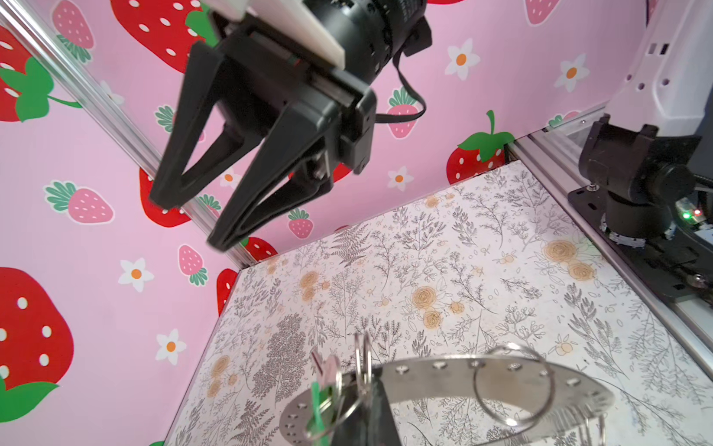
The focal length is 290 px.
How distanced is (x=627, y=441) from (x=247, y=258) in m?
0.806

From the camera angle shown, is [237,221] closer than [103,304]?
Yes

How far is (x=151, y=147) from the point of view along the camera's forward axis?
66.1 cm

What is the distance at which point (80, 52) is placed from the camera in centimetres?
56.5

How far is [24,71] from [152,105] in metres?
0.177

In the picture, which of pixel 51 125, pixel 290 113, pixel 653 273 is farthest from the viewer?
pixel 51 125

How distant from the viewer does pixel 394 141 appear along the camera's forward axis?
2.097 feet

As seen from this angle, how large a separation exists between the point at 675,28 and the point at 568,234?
244mm

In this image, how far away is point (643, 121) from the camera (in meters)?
0.275

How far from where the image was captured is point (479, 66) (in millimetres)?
550

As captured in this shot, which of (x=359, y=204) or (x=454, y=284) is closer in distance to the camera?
(x=454, y=284)

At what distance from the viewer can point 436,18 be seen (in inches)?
20.14

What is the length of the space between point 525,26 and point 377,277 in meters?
0.497

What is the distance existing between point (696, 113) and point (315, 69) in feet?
1.169

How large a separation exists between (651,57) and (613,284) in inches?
9.06

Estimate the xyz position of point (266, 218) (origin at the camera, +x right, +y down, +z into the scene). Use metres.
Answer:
(-0.051, -0.002, 0.168)

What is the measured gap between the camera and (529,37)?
520mm

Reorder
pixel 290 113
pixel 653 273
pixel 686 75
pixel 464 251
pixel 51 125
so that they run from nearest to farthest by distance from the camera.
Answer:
1. pixel 290 113
2. pixel 686 75
3. pixel 653 273
4. pixel 464 251
5. pixel 51 125

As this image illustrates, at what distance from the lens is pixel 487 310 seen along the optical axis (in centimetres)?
38.9

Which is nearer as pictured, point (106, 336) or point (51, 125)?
point (106, 336)

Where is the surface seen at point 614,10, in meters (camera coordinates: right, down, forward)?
(0.447, -0.343, 0.492)

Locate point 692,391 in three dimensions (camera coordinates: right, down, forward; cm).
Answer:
(30.4, 14.2, 24.7)

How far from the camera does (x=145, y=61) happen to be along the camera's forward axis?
1.863 feet
